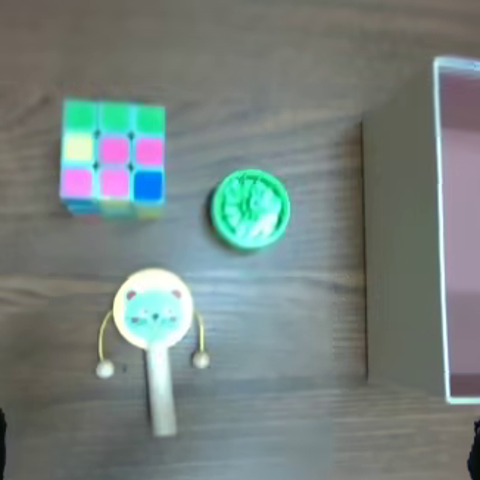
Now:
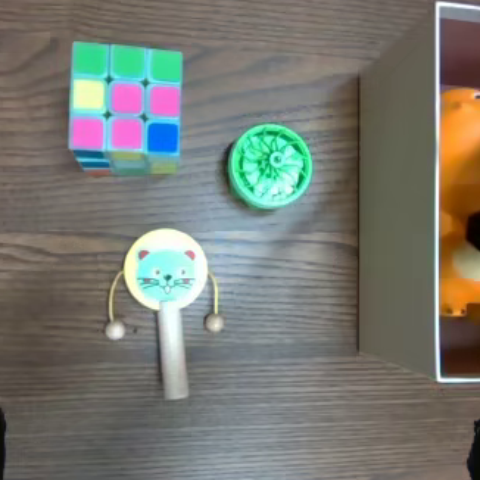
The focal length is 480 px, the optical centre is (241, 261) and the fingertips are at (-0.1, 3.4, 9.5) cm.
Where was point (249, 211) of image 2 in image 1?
[232, 251]
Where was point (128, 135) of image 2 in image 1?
[115, 184]
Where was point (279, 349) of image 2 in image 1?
[264, 384]
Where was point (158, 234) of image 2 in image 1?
[145, 276]
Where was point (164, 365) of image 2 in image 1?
[152, 402]
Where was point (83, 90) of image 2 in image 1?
[73, 144]
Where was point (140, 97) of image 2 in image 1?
[126, 150]
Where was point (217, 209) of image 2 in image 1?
[201, 251]
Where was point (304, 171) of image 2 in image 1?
[282, 213]
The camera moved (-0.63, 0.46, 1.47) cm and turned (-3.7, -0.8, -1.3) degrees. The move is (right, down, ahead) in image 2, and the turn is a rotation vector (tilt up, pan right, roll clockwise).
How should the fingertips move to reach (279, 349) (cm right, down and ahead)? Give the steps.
Same point in image 1: (264, 384)
Lens distortion: small
Without the rotation = (264, 384) rotated by (3.7, 0.8, 1.3) degrees = (268, 352)
Parallax in x = 268 − 279 = -11 px
Pixels from centre = 268 − 241 = 27 px
Depth = (focal length × move right − pixels from centre × move ahead) ÷ parallax = (480 × (-0.63) − 27 × 1.47) ÷ (-11) = (-302.4 − 39.69) ÷ (-11) = -342.09 ÷ (-11) = 31.1 cm
Right of the camera = (x − centre x) × depth ÷ focal length = (279 − 241) × 31.1 ÷ 480 = 2.5 cm
Down from the camera = (y − centre y) × depth ÷ focal length = (349 − 261) × 31.1 ÷ 480 = 5.7 cm
From the fingertips = (right, down, depth) − fingertips = (2.5, 5.7, 31.1) − (-0.1, 3.4, 9.5) = (2.6, 2.3, 21.6) cm
Would the fingertips close on that exact spot? no
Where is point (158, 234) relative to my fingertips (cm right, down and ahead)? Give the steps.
Same point in image 1: (145, 276)
Lens distortion: small
Without the rotation = (145, 276) rotated by (3.7, 0.8, 1.3) degrees = (152, 243)
Parallax in y = 243 − 234 = 9 px, too small to triangulate
Depth by eye ≈ 29.5 cm
Right of the camera = (x − centre x) × depth ÷ focal length = (158 − 241) × 29.5 ÷ 480 = -5.1 cm
Down from the camera = (y − centre y) × depth ÷ focal length = (234 − 261) × 29.5 ÷ 480 = -1.7 cm
From the fingertips = (right, down, depth) − fingertips = (-5.1, -1.7, 29.5) − (-0.1, 3.4, 9.5) = (-5.0, -5.1, 20.0) cm
Would the fingertips close on that exact spot? no
